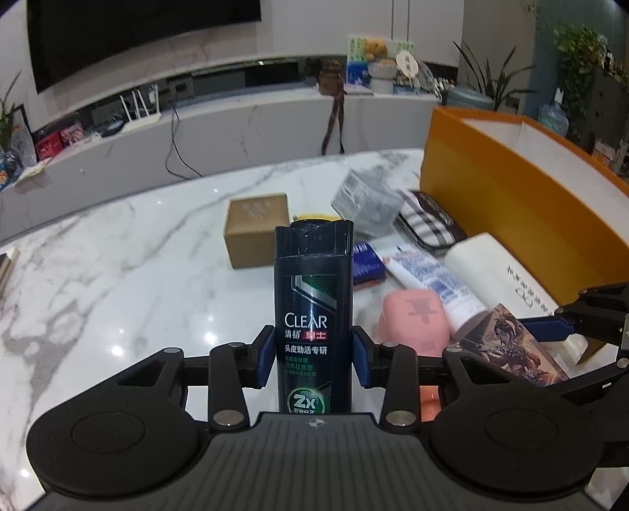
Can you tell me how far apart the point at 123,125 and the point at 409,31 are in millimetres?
1542

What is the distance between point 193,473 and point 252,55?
153.4 cm

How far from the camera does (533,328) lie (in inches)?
5.45

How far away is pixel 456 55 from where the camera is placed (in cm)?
126.8

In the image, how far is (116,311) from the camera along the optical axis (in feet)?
0.810

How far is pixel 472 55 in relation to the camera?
3.987 feet

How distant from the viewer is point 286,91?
125.0 centimetres

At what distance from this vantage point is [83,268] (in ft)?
0.957

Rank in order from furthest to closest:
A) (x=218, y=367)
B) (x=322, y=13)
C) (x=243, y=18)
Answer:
(x=322, y=13) > (x=243, y=18) > (x=218, y=367)

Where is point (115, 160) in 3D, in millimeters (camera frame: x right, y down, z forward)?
(-930, -480, 1068)

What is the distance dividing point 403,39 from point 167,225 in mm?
1568

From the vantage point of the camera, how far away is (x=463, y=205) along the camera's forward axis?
0.260 meters

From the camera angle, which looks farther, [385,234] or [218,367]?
[385,234]

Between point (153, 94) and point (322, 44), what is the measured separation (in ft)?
2.836

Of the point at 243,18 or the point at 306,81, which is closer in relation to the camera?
the point at 243,18

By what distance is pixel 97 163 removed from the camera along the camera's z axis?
1044 mm

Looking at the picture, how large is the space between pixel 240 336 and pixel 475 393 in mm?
201

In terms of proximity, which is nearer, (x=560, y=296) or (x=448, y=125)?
(x=560, y=296)

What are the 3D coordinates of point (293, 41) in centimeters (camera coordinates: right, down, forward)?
(-10.7, -107.4, 112.3)

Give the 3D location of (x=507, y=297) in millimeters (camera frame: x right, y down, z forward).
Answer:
(141, 25, 183)

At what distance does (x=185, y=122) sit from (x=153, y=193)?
0.878 meters

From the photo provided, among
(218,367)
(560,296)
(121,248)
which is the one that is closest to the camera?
(218,367)

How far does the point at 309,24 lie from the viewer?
106.7cm
